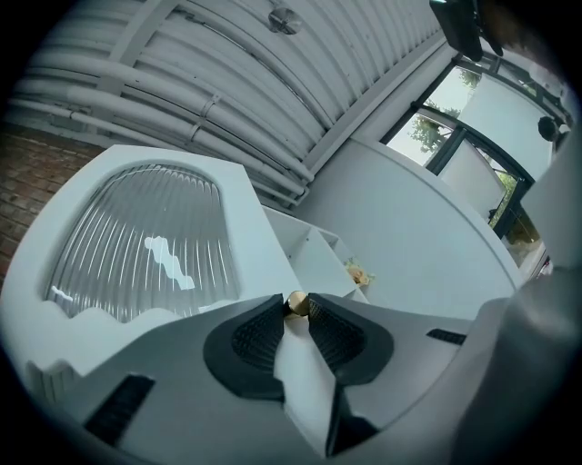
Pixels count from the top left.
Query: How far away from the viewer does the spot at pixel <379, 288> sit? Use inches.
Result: 32.5 in
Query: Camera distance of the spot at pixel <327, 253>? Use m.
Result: 0.550 m
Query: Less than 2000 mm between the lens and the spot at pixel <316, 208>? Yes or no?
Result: yes
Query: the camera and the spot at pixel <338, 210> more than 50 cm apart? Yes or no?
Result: yes
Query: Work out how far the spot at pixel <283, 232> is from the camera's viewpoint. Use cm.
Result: 55.4 cm
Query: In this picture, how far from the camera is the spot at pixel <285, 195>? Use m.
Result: 1.284 m
